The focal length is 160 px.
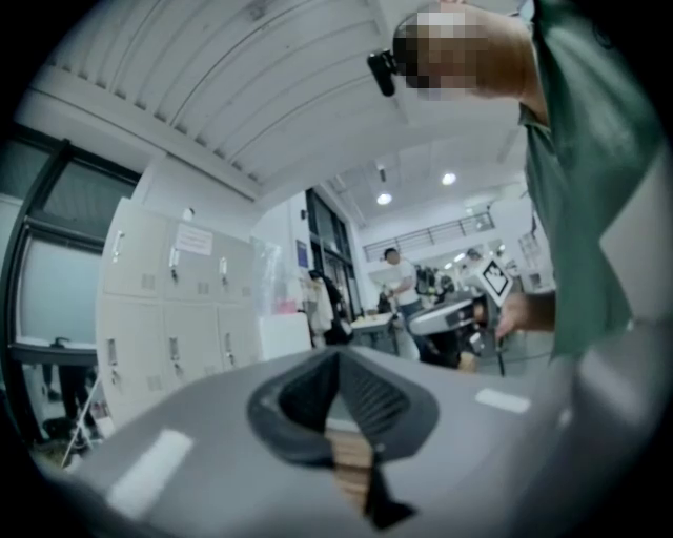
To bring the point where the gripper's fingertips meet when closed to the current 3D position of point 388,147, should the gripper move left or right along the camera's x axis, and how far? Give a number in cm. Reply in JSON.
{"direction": "right", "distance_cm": 47.1}

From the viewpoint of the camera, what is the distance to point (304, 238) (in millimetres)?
2636

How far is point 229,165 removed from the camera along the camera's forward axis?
130.6 cm

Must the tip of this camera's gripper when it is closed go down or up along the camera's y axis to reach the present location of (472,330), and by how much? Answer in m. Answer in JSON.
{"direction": "down", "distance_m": 0.047}

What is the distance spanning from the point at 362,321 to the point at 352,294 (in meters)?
3.143

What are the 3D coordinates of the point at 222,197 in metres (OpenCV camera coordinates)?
(-1.203, -0.765, 1.334)

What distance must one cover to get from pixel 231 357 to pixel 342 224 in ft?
19.208

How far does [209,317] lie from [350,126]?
6.275 ft

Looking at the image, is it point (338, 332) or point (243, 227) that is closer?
point (243, 227)

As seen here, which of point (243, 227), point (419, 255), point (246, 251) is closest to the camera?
point (246, 251)

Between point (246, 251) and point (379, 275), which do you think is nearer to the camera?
point (246, 251)

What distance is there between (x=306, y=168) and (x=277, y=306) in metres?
1.386

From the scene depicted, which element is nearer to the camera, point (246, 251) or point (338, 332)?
point (246, 251)

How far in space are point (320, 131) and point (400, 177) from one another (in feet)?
15.545

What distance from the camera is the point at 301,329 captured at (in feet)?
4.220

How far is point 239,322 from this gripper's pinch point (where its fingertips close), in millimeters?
991

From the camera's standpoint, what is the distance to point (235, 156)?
4.099ft

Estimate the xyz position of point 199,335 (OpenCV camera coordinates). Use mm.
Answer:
(-697, 328, 605)

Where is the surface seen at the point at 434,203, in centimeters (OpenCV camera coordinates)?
(403.6, -282.6, 572.7)

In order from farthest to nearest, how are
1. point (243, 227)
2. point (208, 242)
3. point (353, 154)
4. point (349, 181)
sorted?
point (349, 181), point (243, 227), point (353, 154), point (208, 242)

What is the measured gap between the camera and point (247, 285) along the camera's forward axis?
38.29 inches

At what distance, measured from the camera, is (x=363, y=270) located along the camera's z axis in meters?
5.975

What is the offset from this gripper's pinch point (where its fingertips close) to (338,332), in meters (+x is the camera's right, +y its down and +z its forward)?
(-0.013, 0.855, 2.103)

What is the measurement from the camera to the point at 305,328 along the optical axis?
133.9 cm

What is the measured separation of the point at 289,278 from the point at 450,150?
6.063 meters

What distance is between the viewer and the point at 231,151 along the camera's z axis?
119.5cm

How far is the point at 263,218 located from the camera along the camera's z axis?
1862 mm
